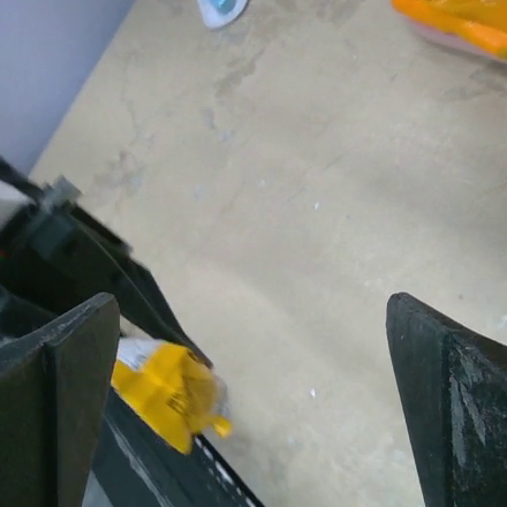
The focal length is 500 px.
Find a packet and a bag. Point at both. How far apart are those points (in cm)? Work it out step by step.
Packet: pixel (168, 386), depth ~ 20.1 cm
Bag: pixel (505, 6), depth ~ 33.4 cm
Difference across the image ~ 29.9 cm
Depth difference = 33.4 - 20.1 = 13.3 cm
Straight-line distance = sqrt(difference across the image**2 + depth difference**2) = sqrt(29.9**2 + 13.3**2) = 32.7 cm
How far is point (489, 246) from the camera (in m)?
0.367
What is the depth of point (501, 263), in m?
0.358
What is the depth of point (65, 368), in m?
0.107
